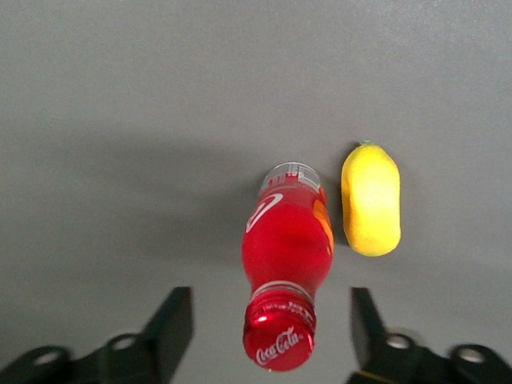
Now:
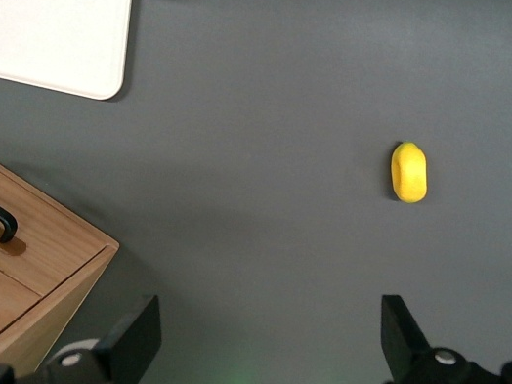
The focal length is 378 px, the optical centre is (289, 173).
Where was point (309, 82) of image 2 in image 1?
[189, 29]
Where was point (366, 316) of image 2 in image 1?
out of view
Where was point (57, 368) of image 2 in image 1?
on the gripper
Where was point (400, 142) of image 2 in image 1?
[356, 144]
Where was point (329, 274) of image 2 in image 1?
[239, 362]
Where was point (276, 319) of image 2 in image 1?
out of view
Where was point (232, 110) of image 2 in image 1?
[52, 79]
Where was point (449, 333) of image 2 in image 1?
out of view
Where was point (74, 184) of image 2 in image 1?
out of view
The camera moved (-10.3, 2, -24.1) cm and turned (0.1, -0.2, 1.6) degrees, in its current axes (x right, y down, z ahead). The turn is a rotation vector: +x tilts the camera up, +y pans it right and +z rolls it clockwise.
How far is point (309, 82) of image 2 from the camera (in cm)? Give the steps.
Match in image 1: (189, 29)
Lens distortion: small
Corrected for the turn = (189, 29) rotated by (-0.1, 0.2, -1.6) degrees = (187, 33)
Shift in x = 187 - 309 = -122 px
Pixels from centre = 187 - 289 = -102 px
Depth = (focal length * move right - pixels from centre * move ahead) / shift = (378 * (-10.3) - (-102) * (-24.1)) / (-122) = (-3893.4 - 2458.2) / (-122) = -6351.6 / (-122) = 52.1 cm
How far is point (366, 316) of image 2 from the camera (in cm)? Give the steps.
Match in image 1: out of view, so can't triangulate
Depth by eye ~ 60.8 cm
